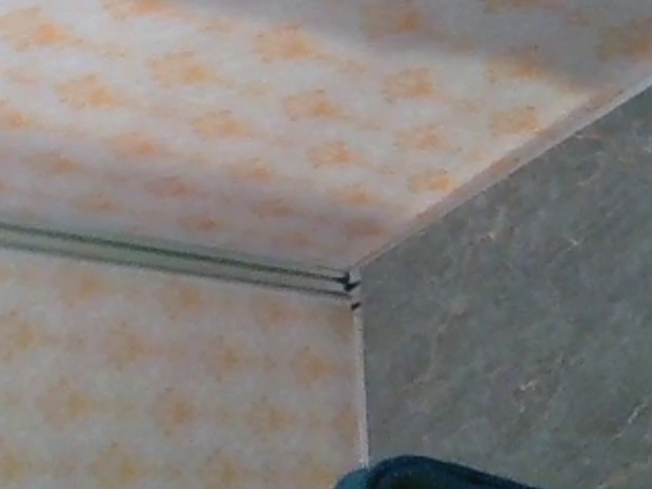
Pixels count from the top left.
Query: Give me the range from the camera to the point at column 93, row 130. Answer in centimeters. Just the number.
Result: 76.9
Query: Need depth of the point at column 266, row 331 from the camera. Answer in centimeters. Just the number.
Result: 106.2
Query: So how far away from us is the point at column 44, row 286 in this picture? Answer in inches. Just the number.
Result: 37.0
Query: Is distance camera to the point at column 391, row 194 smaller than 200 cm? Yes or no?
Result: Yes.
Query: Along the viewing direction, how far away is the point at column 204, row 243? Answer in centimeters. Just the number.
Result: 102.2
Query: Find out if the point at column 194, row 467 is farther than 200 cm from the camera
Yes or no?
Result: No.
